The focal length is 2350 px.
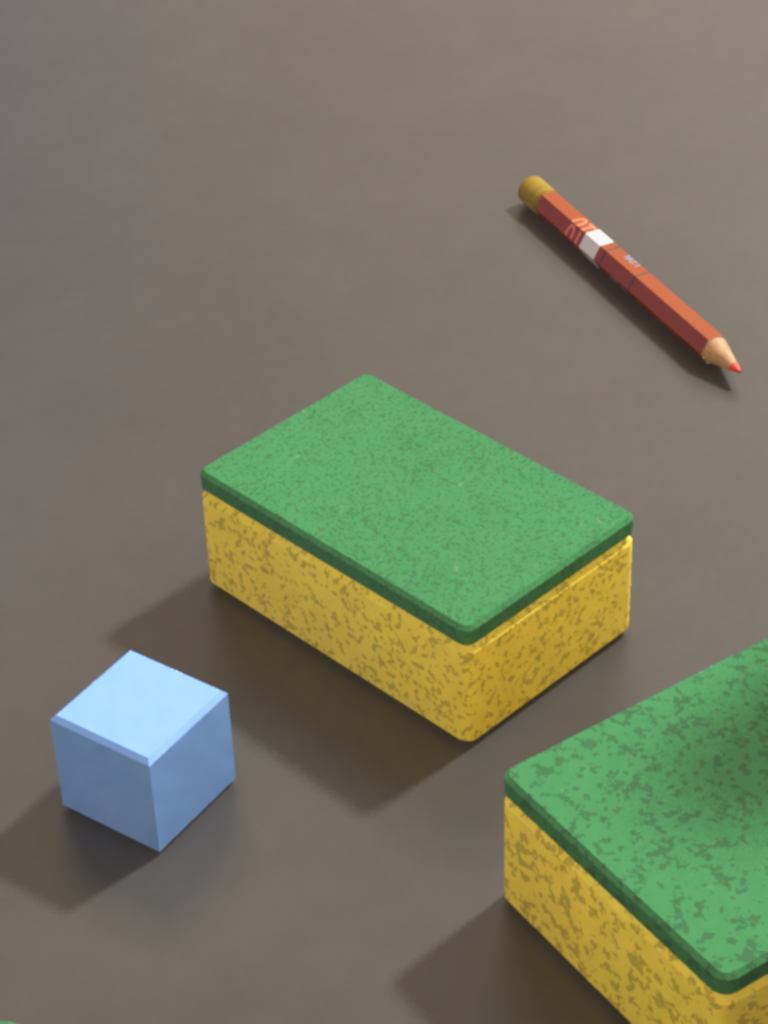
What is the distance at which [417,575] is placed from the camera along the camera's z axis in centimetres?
54.5

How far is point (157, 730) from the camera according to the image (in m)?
0.518

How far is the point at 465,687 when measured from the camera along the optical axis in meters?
0.540

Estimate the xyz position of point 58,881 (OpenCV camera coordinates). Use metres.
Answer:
(-0.072, 0.082, 0.521)

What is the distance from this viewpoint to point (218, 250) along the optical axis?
73.8cm

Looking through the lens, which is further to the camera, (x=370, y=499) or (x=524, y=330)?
(x=524, y=330)

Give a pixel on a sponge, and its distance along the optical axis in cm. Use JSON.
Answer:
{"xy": [419, 553], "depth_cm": 55.2}

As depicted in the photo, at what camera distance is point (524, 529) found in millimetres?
558

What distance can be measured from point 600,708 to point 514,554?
44 mm

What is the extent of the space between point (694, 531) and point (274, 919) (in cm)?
17.1

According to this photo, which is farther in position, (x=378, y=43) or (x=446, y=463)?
(x=378, y=43)

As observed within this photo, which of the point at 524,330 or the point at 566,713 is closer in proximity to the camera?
the point at 566,713

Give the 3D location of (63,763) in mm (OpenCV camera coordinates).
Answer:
(-72, 57, 529)

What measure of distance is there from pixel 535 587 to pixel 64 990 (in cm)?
14.0

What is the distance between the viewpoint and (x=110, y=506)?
0.632m

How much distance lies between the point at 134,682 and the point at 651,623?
13.5 cm

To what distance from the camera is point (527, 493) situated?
570mm

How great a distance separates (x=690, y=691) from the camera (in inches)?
20.02
